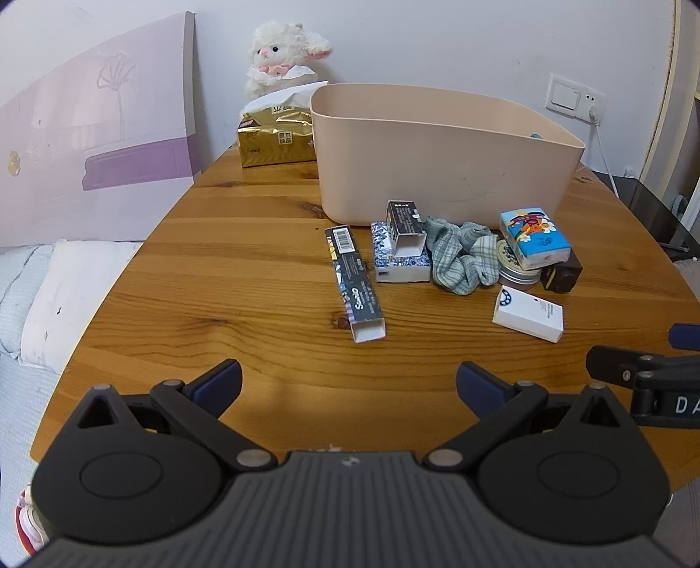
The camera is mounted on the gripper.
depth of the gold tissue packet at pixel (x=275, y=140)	43.4cm
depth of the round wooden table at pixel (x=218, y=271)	29.2cm
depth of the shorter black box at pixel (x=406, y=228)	26.0cm
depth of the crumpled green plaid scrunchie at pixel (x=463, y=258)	26.7cm
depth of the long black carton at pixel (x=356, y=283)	24.6cm
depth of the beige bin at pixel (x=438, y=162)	26.9cm
